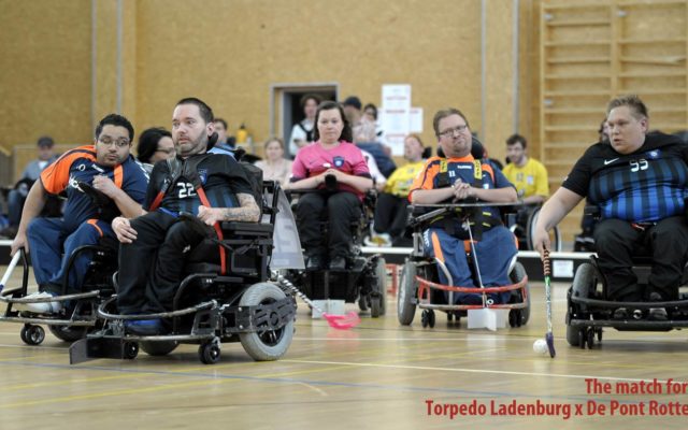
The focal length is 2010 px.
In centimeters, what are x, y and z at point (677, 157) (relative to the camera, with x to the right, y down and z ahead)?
(163, -28, 981)

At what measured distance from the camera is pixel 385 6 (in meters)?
28.8

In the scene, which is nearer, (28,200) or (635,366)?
(635,366)

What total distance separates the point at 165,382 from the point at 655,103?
19.7 m

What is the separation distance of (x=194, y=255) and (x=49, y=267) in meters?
1.52

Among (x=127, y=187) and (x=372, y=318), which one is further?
(x=372, y=318)

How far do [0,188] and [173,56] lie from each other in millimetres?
4935

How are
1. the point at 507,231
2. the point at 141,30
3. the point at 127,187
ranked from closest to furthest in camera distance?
the point at 127,187, the point at 507,231, the point at 141,30

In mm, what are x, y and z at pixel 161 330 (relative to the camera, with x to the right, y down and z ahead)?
(-779, 494, 8589)

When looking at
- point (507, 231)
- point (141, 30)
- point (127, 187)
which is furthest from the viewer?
point (141, 30)

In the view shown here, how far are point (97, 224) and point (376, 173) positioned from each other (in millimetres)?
8920

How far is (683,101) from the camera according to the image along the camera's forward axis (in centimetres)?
2629

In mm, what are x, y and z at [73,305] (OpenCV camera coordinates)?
(-1315, 442, 9769)

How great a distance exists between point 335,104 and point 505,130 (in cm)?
1455

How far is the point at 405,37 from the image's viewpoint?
28.7 m

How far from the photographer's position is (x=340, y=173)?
12.8m

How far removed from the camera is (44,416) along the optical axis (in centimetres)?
623

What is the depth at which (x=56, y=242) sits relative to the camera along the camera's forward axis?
32.9 ft

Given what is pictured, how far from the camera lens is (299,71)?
97.1ft

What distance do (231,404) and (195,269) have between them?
2111mm

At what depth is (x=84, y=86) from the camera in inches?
1233

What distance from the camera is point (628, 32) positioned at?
26.6 metres

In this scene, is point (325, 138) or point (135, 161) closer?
point (135, 161)
